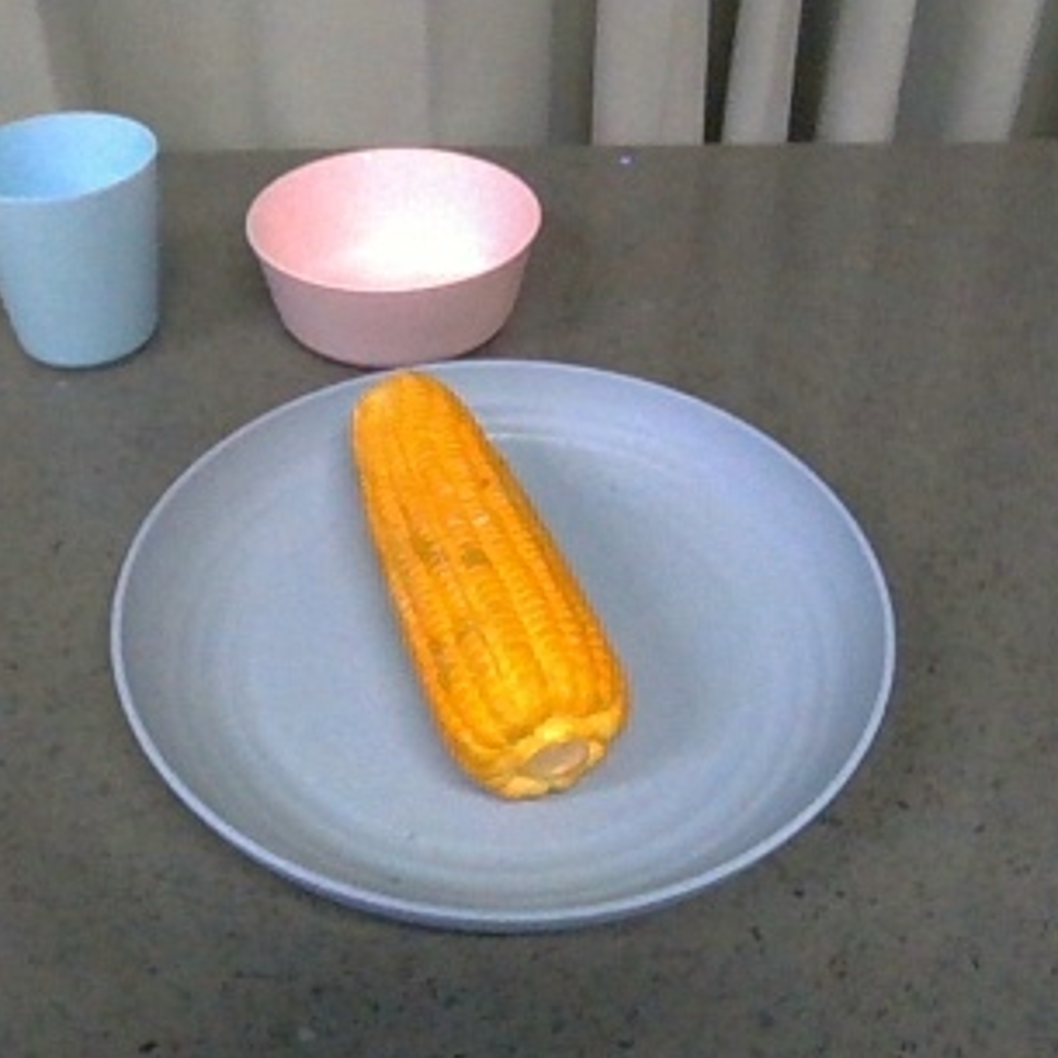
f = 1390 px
- Hey, how wide's the corn? Report lengths in centimetres. Tell me briefly.
- The width across the corn works out to 4.9 centimeters.
- distance from camera to the corn? Report lengths in centimetres. Tell me briefly.
- In this image, the depth of the corn is roughly 35.2 centimeters.
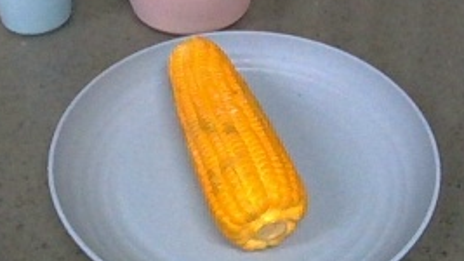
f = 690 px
- distance from camera to the corn? Report lengths in centimetres. Tell me briefly.
- In this image, the depth of the corn is roughly 35.6 centimeters.
